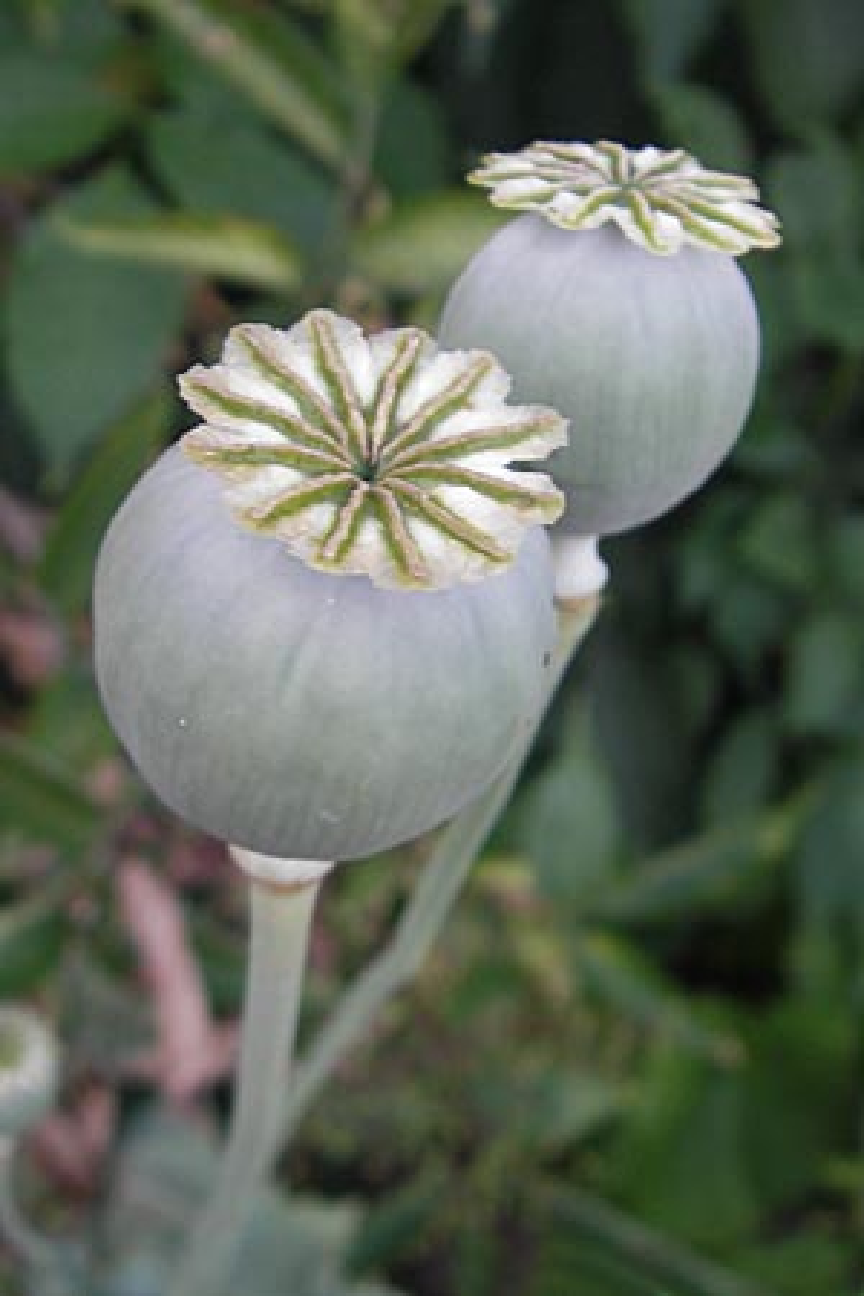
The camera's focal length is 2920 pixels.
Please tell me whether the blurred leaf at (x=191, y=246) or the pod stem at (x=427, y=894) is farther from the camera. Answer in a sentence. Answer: It would be the blurred leaf.
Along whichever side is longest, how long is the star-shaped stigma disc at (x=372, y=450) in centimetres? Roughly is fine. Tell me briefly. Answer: 3 cm end to end.
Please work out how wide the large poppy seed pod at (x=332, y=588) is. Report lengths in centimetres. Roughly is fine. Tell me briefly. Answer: About 4 cm, judging by the image.
